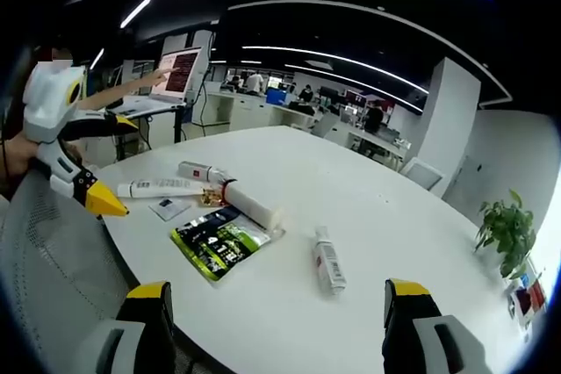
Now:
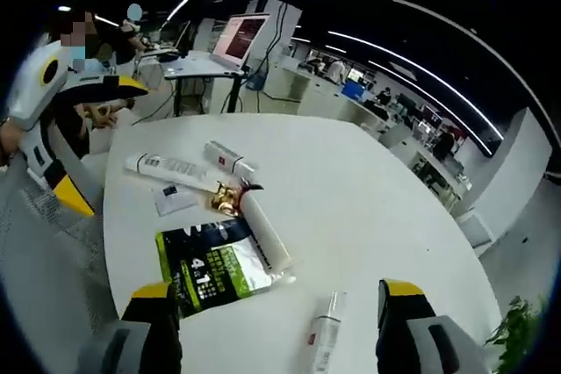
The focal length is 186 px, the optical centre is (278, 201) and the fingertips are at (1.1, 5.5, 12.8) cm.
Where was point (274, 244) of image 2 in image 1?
[262, 210]
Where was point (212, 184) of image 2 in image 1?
[198, 189]
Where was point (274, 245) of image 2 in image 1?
[262, 211]
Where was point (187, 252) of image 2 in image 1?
[201, 235]
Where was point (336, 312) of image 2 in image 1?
[325, 238]
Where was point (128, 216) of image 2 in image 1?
[137, 229]
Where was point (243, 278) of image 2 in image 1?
[250, 239]
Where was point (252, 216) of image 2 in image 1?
[238, 199]
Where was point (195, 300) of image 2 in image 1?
[222, 264]
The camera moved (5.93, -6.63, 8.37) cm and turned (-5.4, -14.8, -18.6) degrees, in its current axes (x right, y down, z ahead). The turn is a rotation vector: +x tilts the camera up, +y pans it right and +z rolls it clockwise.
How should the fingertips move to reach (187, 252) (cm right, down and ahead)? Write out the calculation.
In image 1: (201, 235)
Lens distortion: significant, but it mostly cancels in the depth
Corrected for the turn = (201, 235) rotated by (5.4, 14.8, 18.6) degrees = (249, 199)
Shift in x = 249 − 187 = 62 px
Pixels from centre = 249 − 278 = -29 px
Depth = (focal length × move right − pixels from centre × move ahead) ÷ shift = (186 × 5.93 − (-29) × 8.37) ÷ 62 = (1102.98 − (-242.73)) ÷ 62 = 1345.71 ÷ 62 = 21.7 cm
Right of the camera ≈ -12.0 cm
Down from the camera ≈ 6.7 cm
Offset = (right, down, depth) − fingertips = (-12.0, 6.7, 21.7) − (1.1, 5.5, 12.8) = (-13.1, 1.2, 8.9) cm
Between the fingers? no
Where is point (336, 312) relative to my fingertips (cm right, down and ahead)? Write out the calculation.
In image 1: (325, 238)
Lens distortion: too large to triangulate
Depth by eye ≈ 18.6 cm
Right of the camera ≈ 7.0 cm
Down from the camera ≈ 13.4 cm
Offset = (right, down, depth) − fingertips = (7.0, 13.4, 18.6) − (1.1, 5.5, 12.8) = (5.9, 7.9, 5.8) cm
Between the fingers? no
